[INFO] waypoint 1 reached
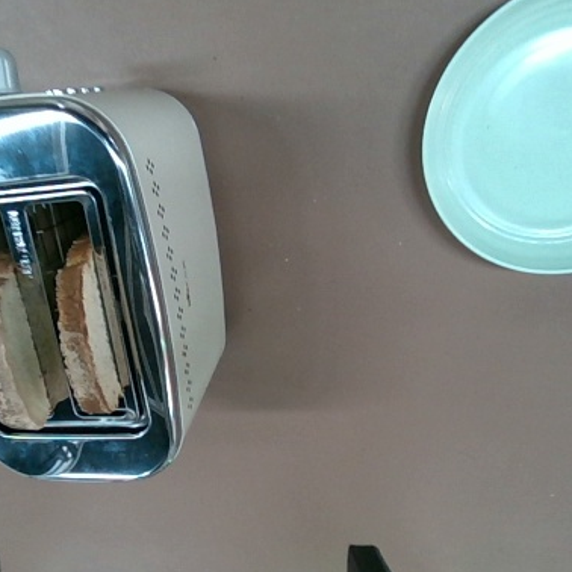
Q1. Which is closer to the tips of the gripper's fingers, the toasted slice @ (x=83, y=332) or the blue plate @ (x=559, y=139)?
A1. The toasted slice

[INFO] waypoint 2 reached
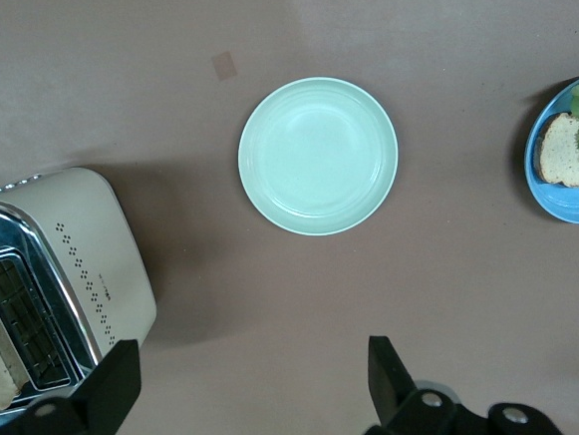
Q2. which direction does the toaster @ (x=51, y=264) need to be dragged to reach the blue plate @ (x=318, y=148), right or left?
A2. Right

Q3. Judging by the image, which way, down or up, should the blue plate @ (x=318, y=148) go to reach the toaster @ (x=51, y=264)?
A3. Down

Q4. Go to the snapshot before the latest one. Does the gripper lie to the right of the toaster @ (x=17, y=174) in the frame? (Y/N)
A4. Y

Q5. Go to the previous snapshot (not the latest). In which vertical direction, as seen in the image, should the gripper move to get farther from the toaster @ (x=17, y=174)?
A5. Down

